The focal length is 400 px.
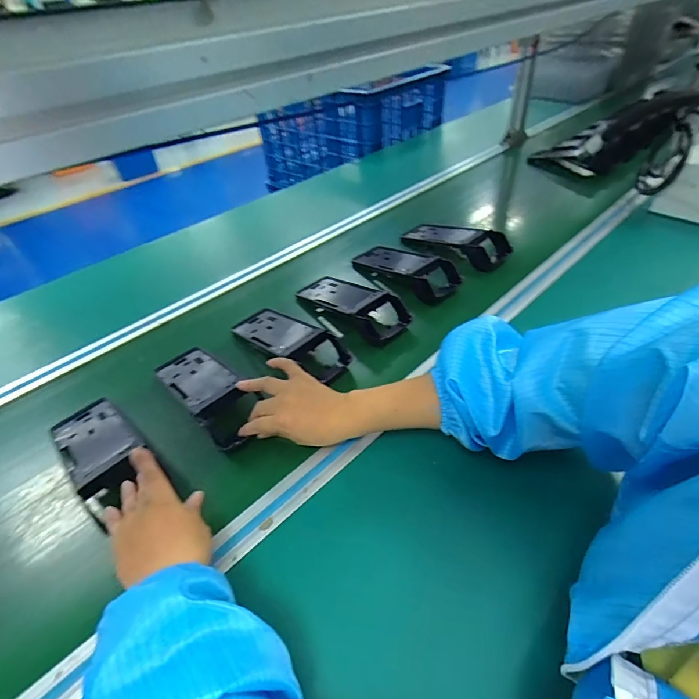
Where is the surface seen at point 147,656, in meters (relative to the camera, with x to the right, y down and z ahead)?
(-0.126, 0.192, 0.248)

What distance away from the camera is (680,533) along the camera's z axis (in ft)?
0.723

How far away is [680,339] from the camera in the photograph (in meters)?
0.250

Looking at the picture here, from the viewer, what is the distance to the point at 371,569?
392 mm

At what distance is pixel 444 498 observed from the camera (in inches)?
17.01

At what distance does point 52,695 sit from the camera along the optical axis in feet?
1.079

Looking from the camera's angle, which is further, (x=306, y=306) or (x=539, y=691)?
(x=306, y=306)

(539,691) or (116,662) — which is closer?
(116,662)

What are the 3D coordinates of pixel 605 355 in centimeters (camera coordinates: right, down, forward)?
(20.0, 0.4, 31.0)

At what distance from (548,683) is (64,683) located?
39.4cm

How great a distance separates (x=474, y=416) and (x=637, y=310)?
0.521ft

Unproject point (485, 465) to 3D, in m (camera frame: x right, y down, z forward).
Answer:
(0.152, 0.130, 0.442)

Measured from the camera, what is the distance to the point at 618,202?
2.758 ft

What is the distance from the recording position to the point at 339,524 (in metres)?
0.426

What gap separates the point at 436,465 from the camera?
45.5 centimetres

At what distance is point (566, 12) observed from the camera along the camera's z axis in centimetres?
39.5

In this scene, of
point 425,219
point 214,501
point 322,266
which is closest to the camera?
point 214,501

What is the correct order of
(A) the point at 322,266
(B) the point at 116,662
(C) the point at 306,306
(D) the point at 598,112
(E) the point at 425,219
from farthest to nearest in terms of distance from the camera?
1. (D) the point at 598,112
2. (E) the point at 425,219
3. (A) the point at 322,266
4. (C) the point at 306,306
5. (B) the point at 116,662

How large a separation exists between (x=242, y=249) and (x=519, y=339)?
838mm

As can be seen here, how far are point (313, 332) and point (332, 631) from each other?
37.1 centimetres

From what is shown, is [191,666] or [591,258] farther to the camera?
[591,258]

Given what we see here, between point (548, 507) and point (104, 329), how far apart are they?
1.216 metres

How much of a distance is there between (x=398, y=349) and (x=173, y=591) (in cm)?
41.3
